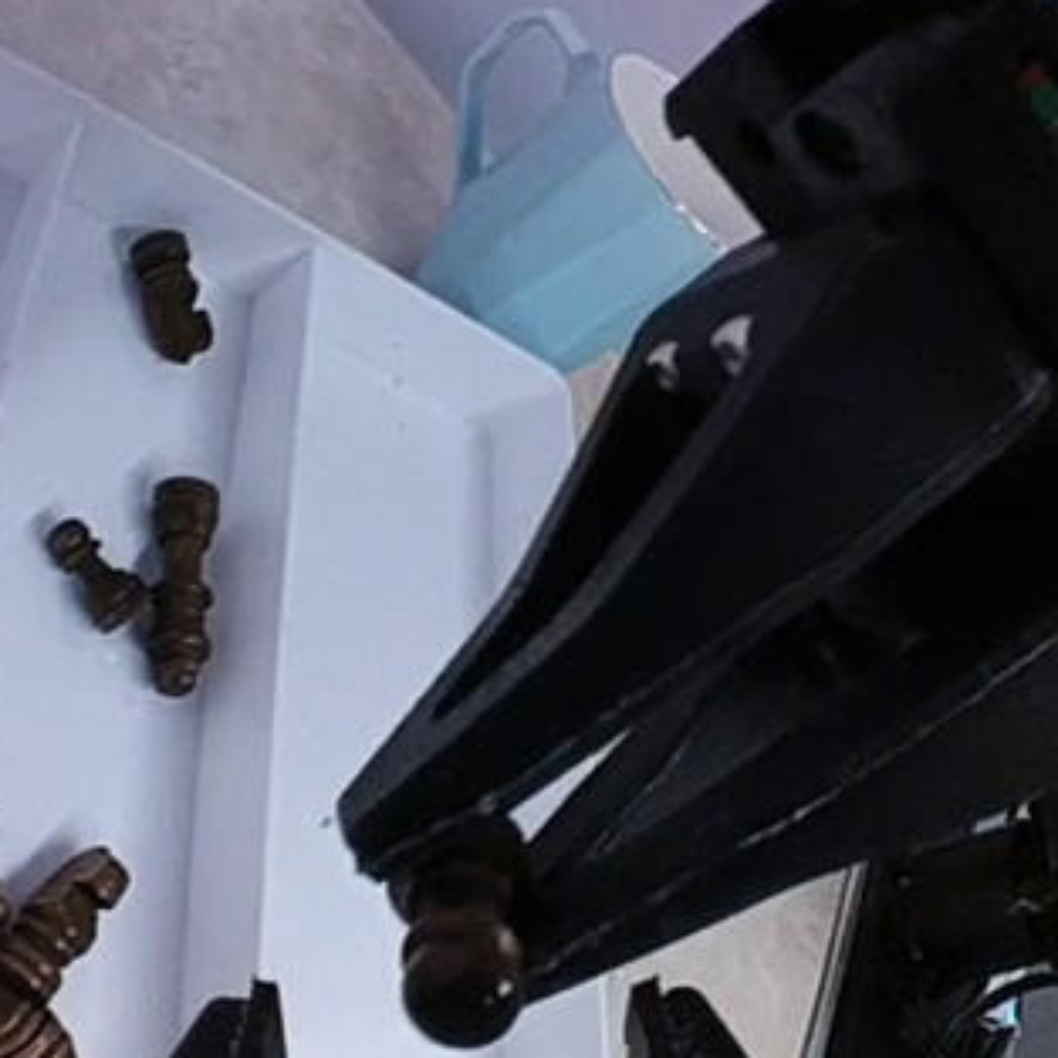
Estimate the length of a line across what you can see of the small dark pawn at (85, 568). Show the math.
Physical span ≈ 2.9 cm
Opposite edges: (49, 532), (135, 618)
Apparent span = √((135 − 49)² + (618 − 532)²) = 122 px
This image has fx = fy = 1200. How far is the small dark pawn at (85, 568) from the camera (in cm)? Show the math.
Distance = focal length × physical span ÷ apparent span = 1200 × 2.9 ÷ 122 = 28.5 cm
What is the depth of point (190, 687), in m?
0.281
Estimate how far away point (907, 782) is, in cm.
10.3
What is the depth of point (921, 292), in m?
0.094
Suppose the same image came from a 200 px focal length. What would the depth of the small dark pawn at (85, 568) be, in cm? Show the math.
Distance = focal length × physical span ÷ apparent span = 200 × 2.9 ÷ 122 = 4.8 cm
